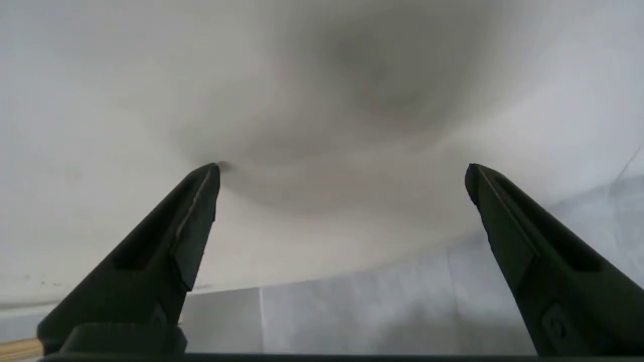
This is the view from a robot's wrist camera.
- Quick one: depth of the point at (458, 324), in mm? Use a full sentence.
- The distance from the camera to the point at (458, 324) is 630 millimeters.
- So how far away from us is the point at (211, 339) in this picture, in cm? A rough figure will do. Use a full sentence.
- The distance from the camera to the point at (211, 339) is 77 centimeters.
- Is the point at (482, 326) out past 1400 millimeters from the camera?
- no
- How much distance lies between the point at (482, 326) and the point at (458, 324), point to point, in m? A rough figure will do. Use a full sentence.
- The 3D distance between the point at (482, 326) and the point at (458, 324) comes to 0.04 meters.
